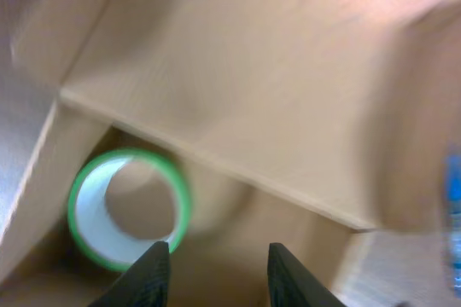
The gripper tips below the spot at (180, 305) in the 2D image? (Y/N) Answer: N.
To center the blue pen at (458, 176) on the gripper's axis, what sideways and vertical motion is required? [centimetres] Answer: The alignment correction needed for the blue pen at (458, 176) in the end effector's frame is 21.5 centimetres right and 5.1 centimetres down.
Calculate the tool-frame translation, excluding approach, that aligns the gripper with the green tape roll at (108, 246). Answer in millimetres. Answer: It's 88 millimetres left and 86 millimetres down in the gripper's frame.
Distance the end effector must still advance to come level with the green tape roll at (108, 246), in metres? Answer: Roughly 0.095 metres.
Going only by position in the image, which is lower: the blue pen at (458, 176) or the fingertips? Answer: In the image, the fingertips appear lower than the blue pen at (458, 176).
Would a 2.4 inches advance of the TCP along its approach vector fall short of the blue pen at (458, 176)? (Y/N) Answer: Y
